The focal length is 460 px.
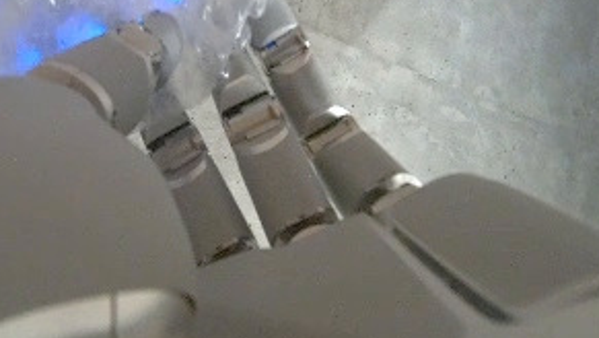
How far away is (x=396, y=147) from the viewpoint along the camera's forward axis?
1.04 meters

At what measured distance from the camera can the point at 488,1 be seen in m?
1.15

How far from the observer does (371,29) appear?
99.0 cm

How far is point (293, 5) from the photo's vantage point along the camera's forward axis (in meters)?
0.90

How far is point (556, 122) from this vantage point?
4.180 feet

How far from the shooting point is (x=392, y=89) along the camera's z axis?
3.360ft

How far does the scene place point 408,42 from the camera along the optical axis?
3.410 feet

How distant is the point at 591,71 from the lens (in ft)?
4.36

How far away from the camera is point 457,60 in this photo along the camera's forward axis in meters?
1.11

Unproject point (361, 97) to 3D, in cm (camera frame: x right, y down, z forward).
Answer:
(11.4, -13.6, 98.5)
